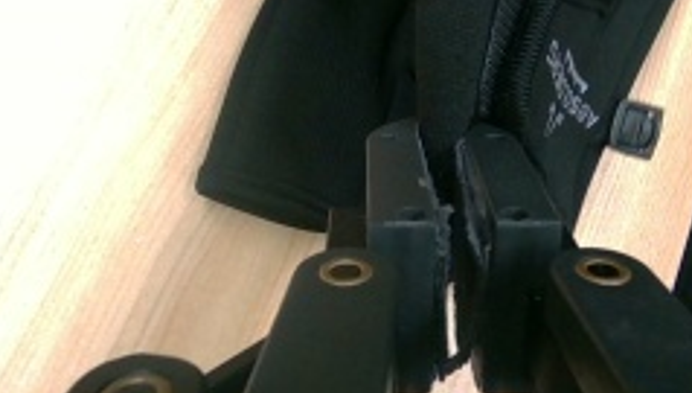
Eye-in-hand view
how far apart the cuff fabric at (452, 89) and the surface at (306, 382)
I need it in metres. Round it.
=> 0.07 metres
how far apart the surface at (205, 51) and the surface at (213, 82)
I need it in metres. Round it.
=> 0.01 metres
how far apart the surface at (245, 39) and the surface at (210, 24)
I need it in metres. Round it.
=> 0.01 metres
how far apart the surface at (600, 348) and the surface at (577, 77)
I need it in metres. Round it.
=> 0.09 metres
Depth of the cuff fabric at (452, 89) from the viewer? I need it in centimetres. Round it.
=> 11 centimetres
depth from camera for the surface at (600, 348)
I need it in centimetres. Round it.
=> 6 centimetres
